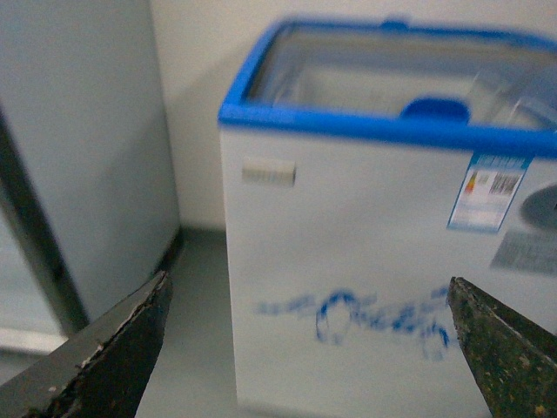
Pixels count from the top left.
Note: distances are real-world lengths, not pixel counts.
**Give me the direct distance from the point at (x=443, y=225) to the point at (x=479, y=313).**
35.6 centimeters

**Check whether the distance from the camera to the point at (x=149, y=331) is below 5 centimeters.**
No

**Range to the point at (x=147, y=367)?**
8.7 centimeters

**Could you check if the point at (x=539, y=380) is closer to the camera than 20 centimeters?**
Yes

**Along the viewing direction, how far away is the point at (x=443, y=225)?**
41.1 centimeters

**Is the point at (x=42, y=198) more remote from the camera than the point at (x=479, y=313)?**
Yes

